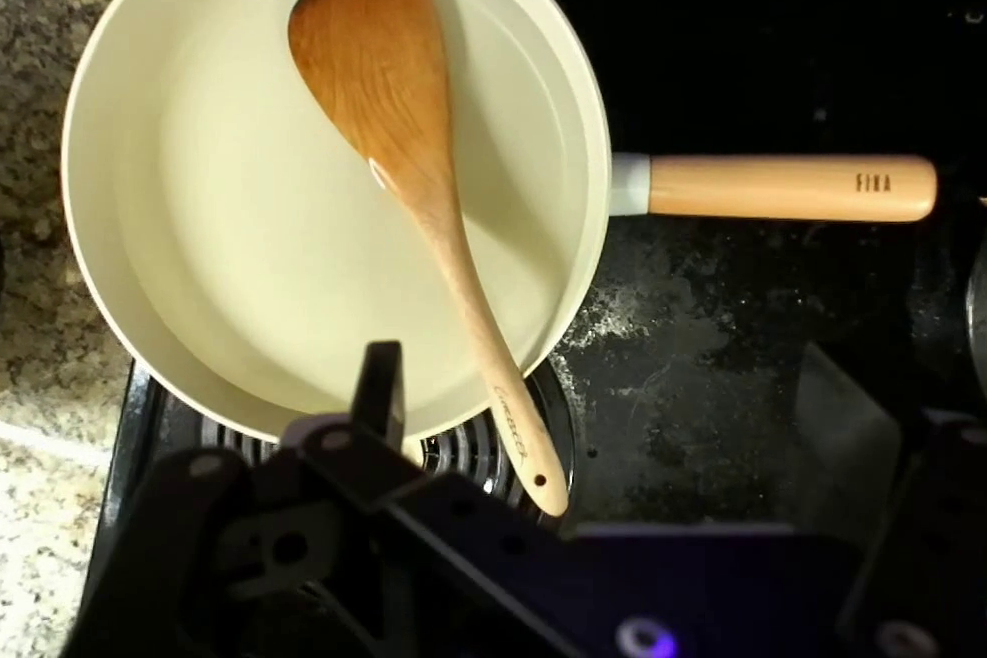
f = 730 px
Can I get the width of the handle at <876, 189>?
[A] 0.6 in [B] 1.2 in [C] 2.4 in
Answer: B
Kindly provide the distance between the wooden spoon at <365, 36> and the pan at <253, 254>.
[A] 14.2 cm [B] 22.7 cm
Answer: A
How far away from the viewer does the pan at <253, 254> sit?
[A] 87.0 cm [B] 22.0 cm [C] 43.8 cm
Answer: C
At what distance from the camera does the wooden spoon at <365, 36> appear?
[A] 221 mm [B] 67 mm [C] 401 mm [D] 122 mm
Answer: C
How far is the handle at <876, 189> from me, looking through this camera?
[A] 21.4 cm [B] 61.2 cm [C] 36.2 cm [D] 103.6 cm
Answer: C
